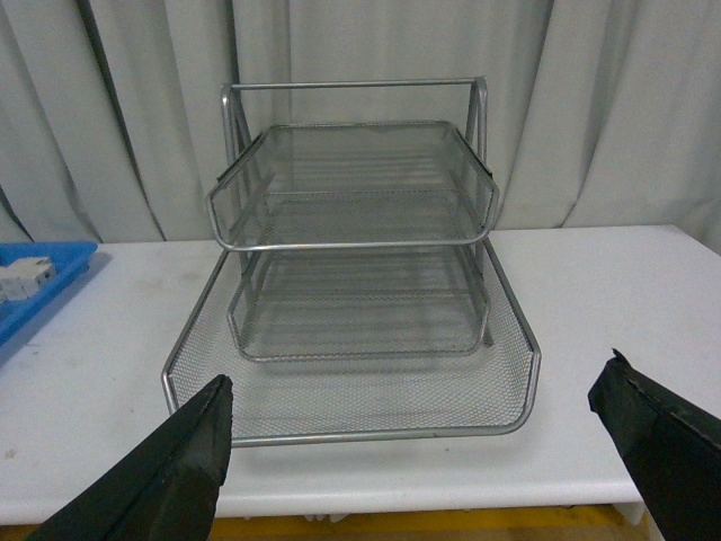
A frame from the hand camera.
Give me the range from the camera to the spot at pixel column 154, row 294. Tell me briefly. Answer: It's 628 mm away.
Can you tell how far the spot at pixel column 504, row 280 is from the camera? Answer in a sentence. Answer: The spot at pixel column 504, row 280 sits about 387 mm away.
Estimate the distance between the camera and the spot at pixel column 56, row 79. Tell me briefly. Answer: Estimated at 611 mm.
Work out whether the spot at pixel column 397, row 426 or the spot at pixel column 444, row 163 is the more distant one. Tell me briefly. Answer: Farther: the spot at pixel column 444, row 163
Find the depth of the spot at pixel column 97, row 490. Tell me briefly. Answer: 67 mm from the camera.
